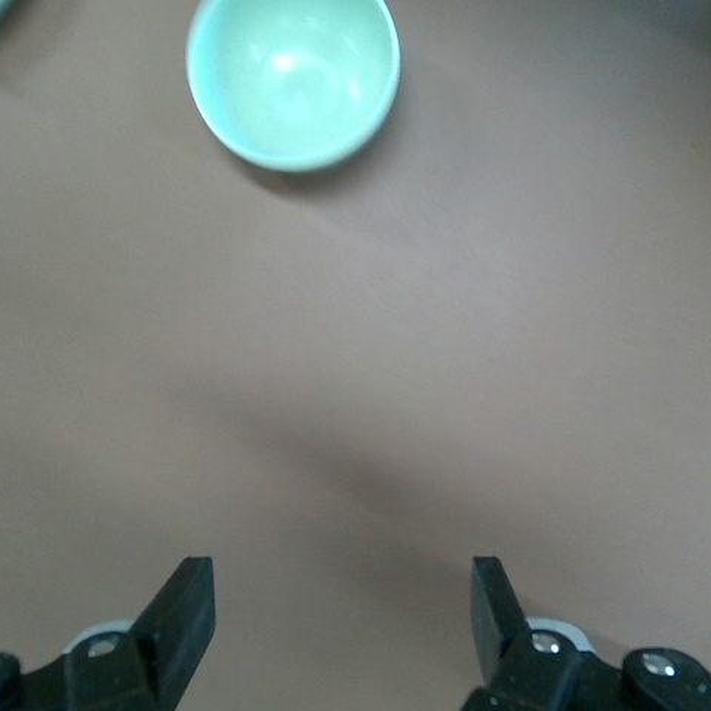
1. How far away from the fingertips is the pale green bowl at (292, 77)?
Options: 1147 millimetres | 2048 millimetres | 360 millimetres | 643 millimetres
360 millimetres
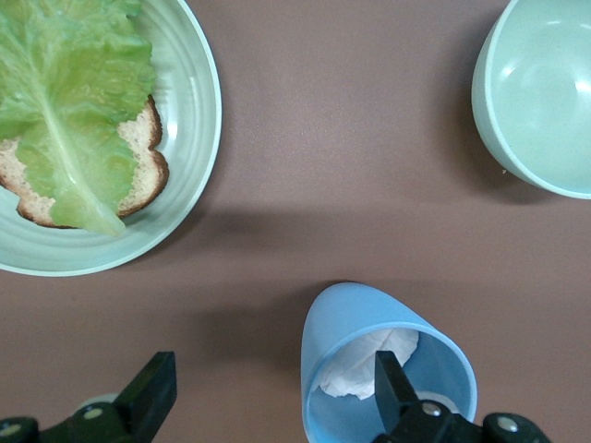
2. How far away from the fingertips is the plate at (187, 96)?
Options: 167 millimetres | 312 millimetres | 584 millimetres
167 millimetres
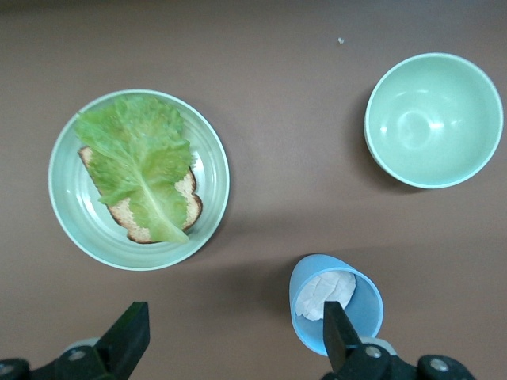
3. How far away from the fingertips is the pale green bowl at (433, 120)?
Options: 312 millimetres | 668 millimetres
312 millimetres
